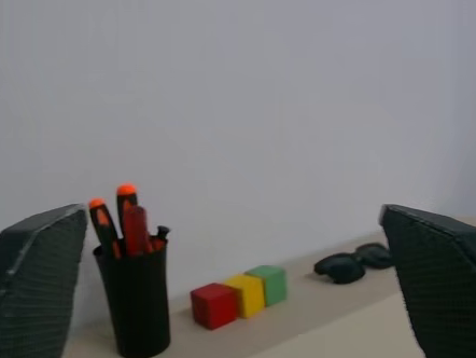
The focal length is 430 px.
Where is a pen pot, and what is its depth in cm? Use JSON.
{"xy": [141, 319], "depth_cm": 46.4}
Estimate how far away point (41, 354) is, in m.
0.074
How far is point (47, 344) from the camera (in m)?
0.077
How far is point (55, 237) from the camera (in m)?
0.083
